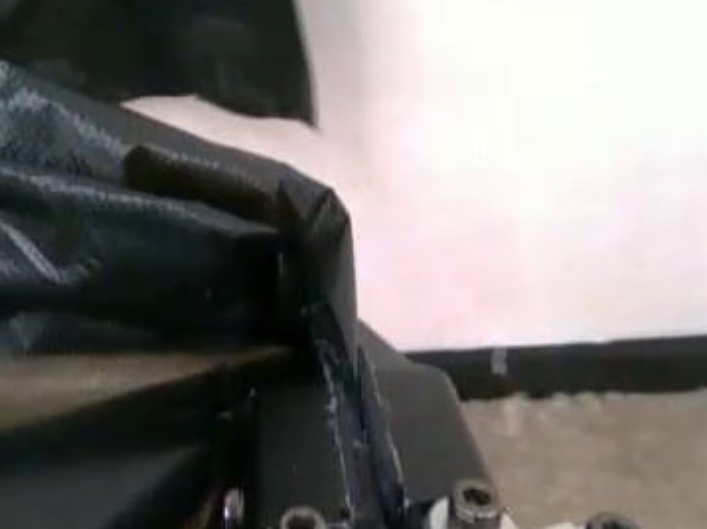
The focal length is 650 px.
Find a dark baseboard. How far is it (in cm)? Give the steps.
Position in the image: (702, 362)
Endpoints: (654, 339), (656, 392)
Apparent size = √((656 − 654)² + (392 − 339)²) = 53 px
Real size ≈ 4.4 cm
Depth = focal length × real size ÷ apparent size = 650 × 4.4 ÷ 53 = 54.0 cm
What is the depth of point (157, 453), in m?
0.115
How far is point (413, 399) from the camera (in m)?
0.117
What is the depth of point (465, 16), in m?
0.354
